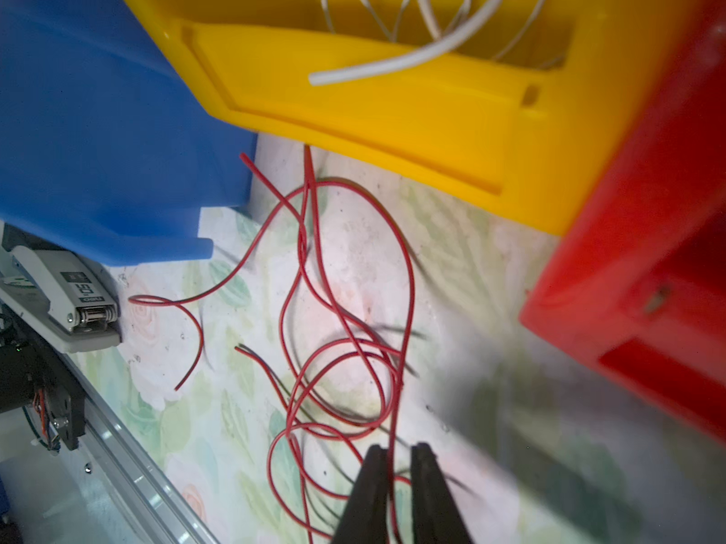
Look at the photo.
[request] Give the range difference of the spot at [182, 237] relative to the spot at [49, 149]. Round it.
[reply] 4 centimeters more distance.
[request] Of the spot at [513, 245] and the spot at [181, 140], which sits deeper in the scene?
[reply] Looks like the spot at [181, 140].
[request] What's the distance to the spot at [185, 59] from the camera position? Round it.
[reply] It's roughly 9 centimeters from the lens.
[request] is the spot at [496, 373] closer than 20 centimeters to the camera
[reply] yes
